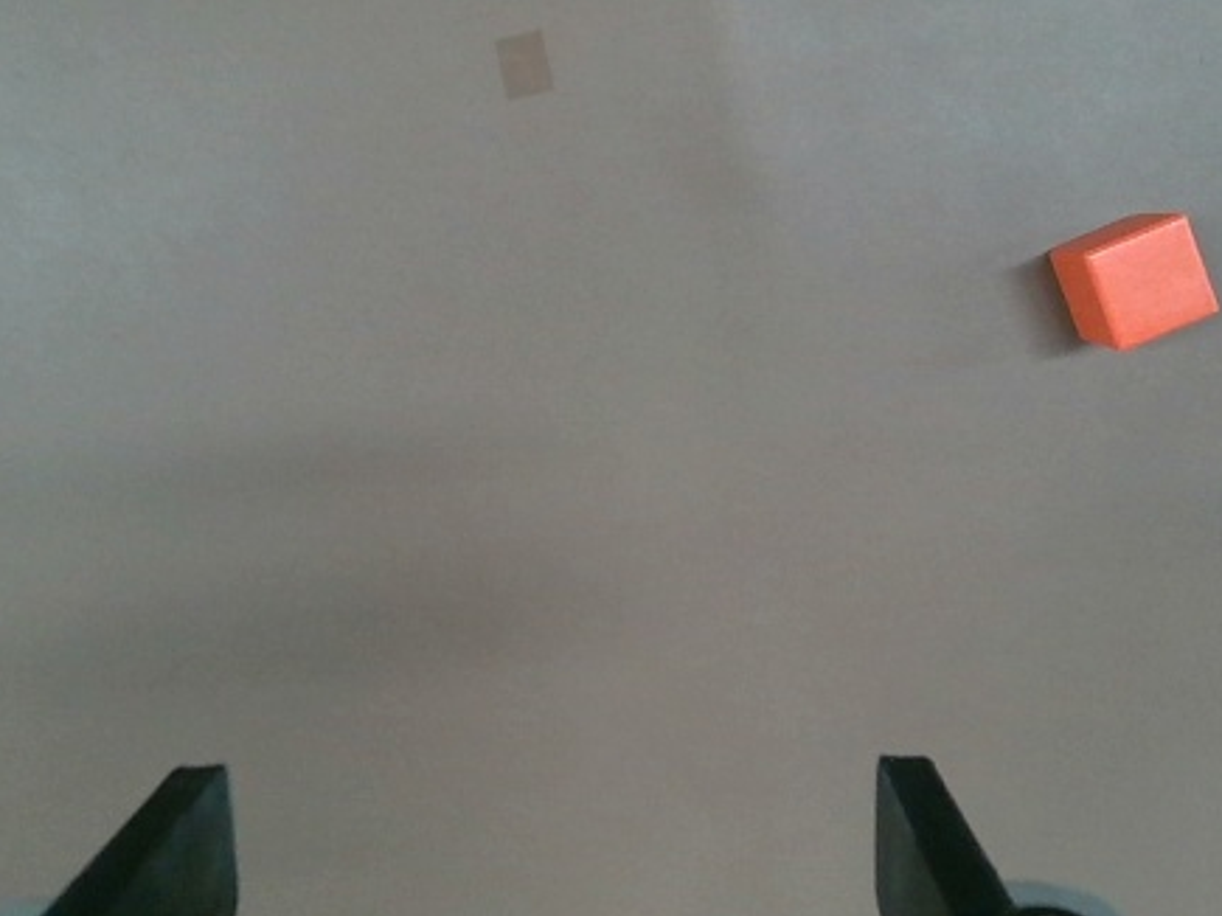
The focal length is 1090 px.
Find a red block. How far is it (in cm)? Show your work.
Pixel: (1136, 285)
Opposite edges: (1113, 223), (1157, 338)
Size in pixels = sqrt((1157 - 1113)^2 + (338 - 223)^2) = 123 px
Physical size: about 5.8 cm
Depth = focal length * physical size / size in pixels = 1090 * 5.8 / 123 = 51.4 cm
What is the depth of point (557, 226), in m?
0.541
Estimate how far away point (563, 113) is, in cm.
53.4
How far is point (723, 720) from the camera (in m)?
0.571
